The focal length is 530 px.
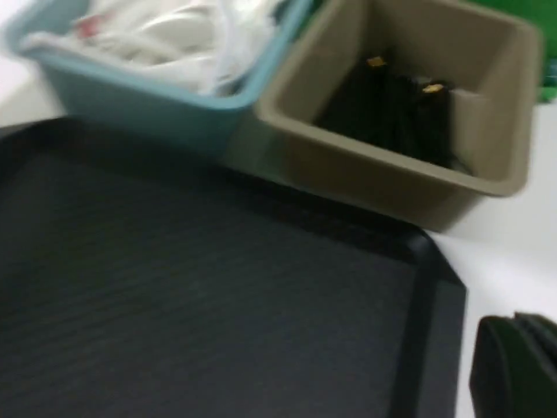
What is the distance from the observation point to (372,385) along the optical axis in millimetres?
363

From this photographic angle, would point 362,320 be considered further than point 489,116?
No

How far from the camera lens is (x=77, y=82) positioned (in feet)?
1.516

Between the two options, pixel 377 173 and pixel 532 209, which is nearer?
pixel 377 173

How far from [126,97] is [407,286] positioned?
0.284 m

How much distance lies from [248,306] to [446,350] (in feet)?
0.485

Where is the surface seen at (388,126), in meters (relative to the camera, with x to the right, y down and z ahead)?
(0.114, -0.086, 0.538)

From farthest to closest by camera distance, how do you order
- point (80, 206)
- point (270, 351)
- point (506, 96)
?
point (506, 96)
point (80, 206)
point (270, 351)

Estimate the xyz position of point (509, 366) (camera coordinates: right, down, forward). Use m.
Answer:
(0.039, 0.026, 0.085)

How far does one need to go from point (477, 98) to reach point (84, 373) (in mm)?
513

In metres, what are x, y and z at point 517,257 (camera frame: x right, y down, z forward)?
(0.219, 0.044, 0.468)

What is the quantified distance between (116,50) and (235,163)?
146mm

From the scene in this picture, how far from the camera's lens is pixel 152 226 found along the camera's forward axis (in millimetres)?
449

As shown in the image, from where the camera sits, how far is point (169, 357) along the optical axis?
0.367 m

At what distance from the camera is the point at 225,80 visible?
1.635ft

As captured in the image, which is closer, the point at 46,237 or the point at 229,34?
the point at 46,237

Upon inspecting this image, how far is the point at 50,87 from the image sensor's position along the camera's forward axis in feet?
1.587

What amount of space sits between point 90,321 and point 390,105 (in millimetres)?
365

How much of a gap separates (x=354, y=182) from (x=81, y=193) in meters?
0.234

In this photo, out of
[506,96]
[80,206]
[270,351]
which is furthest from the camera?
[506,96]

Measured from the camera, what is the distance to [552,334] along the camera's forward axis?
3.71 inches

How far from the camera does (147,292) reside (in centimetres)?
40.3

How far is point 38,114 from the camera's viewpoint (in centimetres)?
53.2
